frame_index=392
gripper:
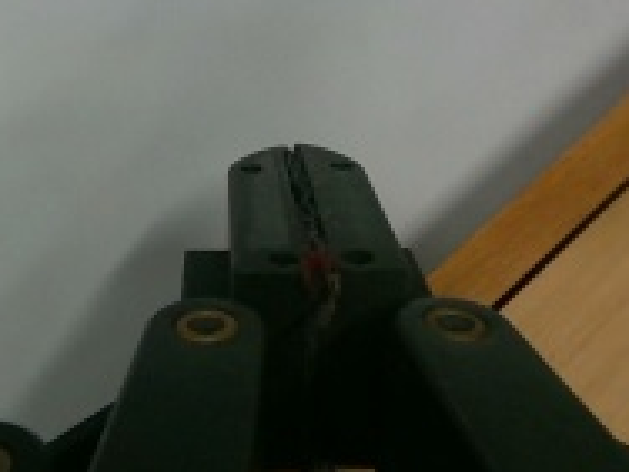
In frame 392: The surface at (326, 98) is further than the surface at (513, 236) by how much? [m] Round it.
0.03
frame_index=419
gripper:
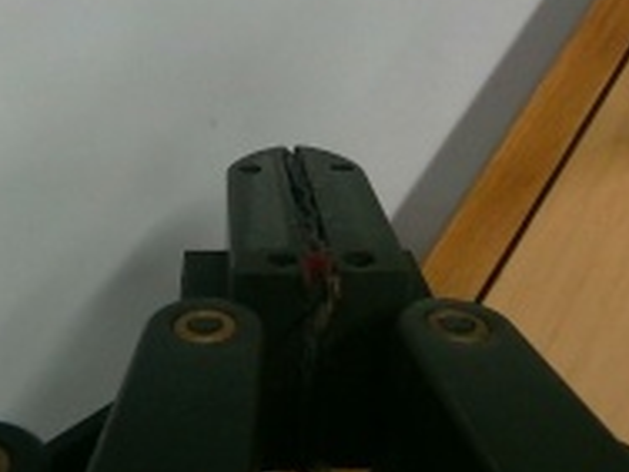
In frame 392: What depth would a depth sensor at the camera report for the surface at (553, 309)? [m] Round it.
0.10
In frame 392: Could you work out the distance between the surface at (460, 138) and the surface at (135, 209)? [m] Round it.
0.06
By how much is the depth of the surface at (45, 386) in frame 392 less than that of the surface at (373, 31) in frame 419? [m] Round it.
0.04
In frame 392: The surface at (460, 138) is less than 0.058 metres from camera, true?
no
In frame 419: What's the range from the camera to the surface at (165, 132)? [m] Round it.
0.14
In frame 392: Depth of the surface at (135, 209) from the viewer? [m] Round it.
0.12
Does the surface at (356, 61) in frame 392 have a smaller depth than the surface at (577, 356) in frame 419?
no
